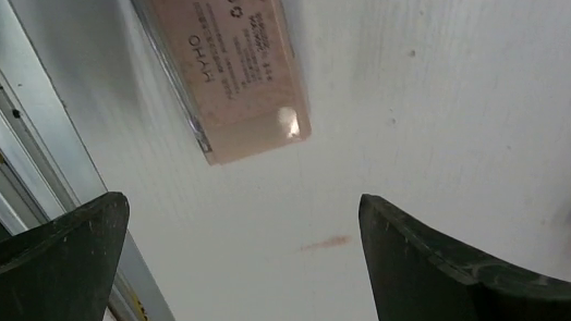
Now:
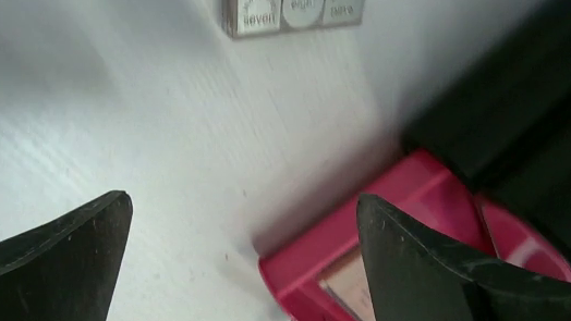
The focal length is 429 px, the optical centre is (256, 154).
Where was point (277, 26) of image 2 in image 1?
out of view
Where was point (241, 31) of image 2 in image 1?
out of view
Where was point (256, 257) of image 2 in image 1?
out of view
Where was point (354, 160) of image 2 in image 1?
out of view
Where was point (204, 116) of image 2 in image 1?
out of view
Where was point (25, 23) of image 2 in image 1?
out of view
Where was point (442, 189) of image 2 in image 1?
out of view
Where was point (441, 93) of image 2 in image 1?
out of view
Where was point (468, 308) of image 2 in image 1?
on the gripper
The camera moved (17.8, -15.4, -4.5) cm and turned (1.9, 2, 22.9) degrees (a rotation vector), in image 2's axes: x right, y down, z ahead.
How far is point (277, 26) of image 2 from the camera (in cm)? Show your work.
In image 1: out of view, so can't triangulate
Depth by eye ≈ 18.1 cm
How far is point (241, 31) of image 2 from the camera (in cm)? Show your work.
In image 1: out of view, so can't triangulate
Depth by eye ≈ 17.5 cm
